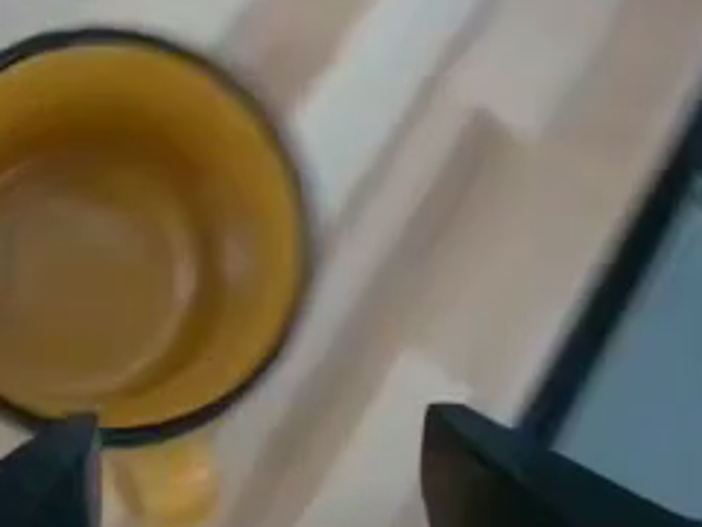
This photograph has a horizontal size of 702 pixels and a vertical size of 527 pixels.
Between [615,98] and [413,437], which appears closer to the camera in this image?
[413,437]

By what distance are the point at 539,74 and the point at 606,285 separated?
0.092m

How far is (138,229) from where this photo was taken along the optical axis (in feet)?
1.082

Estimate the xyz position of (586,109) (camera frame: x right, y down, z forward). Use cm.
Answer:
(9.6, -6.4, 42.4)

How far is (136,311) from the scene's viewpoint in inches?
12.78

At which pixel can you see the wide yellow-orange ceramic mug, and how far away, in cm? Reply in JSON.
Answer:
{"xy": [100, 229], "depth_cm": 32.6}

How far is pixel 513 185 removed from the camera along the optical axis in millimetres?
406

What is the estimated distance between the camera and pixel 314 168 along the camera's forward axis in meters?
0.371

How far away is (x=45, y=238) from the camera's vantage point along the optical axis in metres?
0.320

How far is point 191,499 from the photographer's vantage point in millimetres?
268

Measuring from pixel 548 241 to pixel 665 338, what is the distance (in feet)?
3.928

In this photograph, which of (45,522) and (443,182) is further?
(443,182)

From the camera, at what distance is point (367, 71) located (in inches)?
15.15

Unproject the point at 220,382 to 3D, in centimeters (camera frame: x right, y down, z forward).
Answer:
(-3.6, 3.3, 25.8)

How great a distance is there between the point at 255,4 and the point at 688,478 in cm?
133.8

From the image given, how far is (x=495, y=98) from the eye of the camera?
1.336 ft

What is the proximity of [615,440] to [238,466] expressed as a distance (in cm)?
122.1

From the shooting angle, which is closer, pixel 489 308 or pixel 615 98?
pixel 489 308
